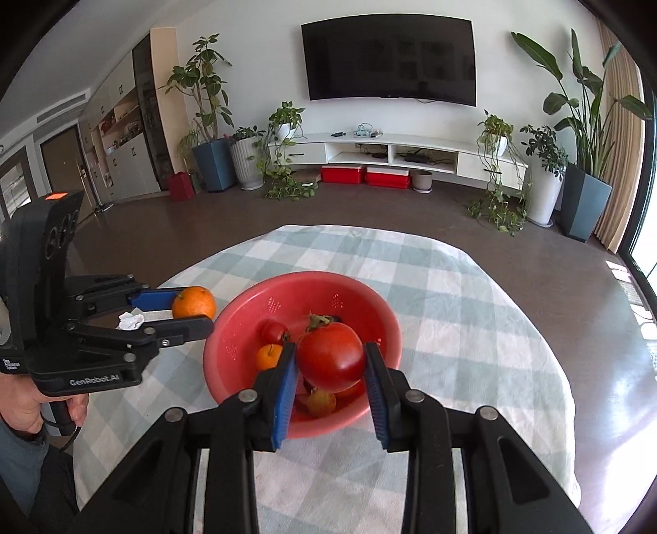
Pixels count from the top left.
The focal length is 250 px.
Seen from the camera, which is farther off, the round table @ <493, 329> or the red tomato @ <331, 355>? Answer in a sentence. The round table is further.
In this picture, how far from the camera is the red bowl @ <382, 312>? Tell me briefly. Roughly 247 mm from the viewpoint.
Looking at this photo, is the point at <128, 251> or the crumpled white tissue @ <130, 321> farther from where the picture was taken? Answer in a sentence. The point at <128, 251> is more distant.
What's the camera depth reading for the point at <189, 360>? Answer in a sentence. It's 282 mm away.
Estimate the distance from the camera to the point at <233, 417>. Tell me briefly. 65 mm or so.
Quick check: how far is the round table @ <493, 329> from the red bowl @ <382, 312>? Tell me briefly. 165 mm
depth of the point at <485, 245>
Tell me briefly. 1245 mm.
